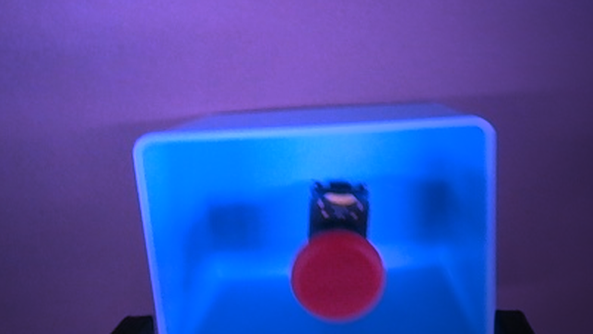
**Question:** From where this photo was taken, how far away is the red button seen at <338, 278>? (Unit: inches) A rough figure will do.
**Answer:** about 9 inches

